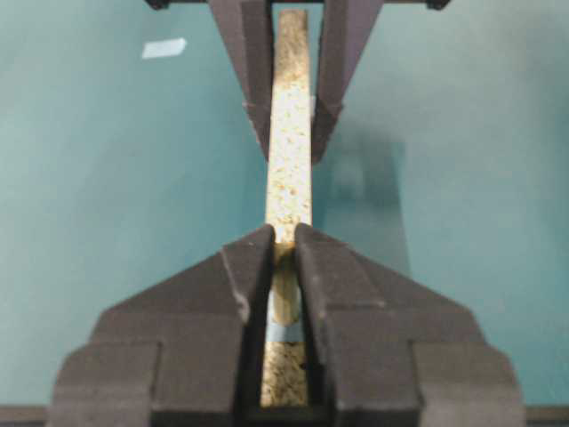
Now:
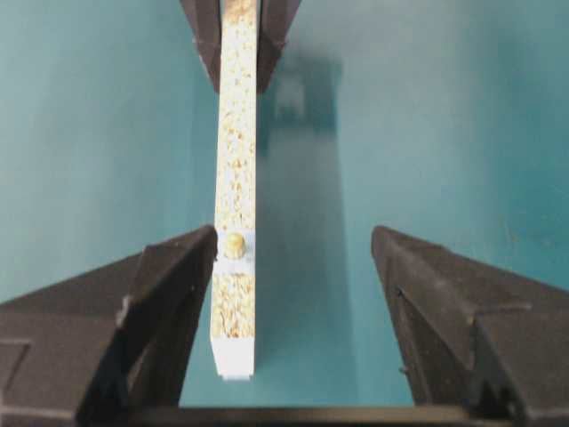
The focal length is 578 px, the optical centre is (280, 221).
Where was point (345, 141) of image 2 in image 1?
[411, 220]
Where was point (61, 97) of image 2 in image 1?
[108, 178]
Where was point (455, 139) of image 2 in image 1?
[539, 217]
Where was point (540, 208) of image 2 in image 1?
out of view
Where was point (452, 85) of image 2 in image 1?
[531, 161]
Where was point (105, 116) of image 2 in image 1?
[151, 196]
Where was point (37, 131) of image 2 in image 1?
[80, 210]
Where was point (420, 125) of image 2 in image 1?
[497, 203]
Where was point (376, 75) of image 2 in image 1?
[443, 152]
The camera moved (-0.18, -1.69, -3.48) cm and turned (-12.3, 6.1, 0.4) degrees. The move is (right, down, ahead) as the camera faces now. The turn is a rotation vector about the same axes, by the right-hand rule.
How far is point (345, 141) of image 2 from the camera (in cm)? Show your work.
Same point in image 1: (411, 220)
Lens distortion: small
With the camera's turn undone = (411, 220) rotated by (12.3, -6.1, -0.4) degrees = (349, 94)
Disparity in y = 94 - 141 = -47 px
Pixels from centre = 94 - 221 = -127 px
Depth = (focal length * move down - pixels from centre * move ahead) / disparity = (578 * (-1.69) - (-127) * (-3.48)) / (-47) = (-976.82 - 441.96) / (-47) = -1418.78 / (-47) = 30.2 cm
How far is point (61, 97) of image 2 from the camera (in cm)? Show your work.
Same point in image 1: (108, 178)
Lens distortion: small
With the camera's turn undone = (108, 178) rotated by (12.3, -6.1, -0.4) degrees = (29, 46)
Disparity in y = 46 - 97 = -51 px
Pixels from centre = 46 - 221 = -175 px
Depth = (focal length * move down - pixels from centre * move ahead) / disparity = (578 * (-1.69) - (-175) * (-3.48)) / (-51) = (-976.82 - 609) / (-51) = -1585.82 / (-51) = 31.1 cm
